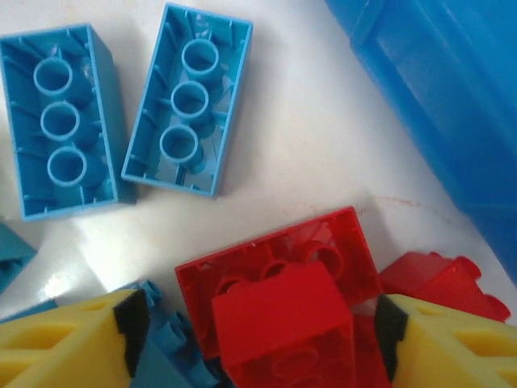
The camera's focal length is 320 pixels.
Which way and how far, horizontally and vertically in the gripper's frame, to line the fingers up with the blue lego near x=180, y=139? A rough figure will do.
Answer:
You'd move 3 cm to the left and 4 cm up.
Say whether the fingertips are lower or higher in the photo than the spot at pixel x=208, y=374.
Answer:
The fingertips are higher in the photo.
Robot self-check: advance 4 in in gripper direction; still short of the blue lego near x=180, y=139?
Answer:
no
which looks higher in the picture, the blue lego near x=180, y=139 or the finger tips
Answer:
In the picture, the blue lego near x=180, y=139 appears higher than the finger tips.
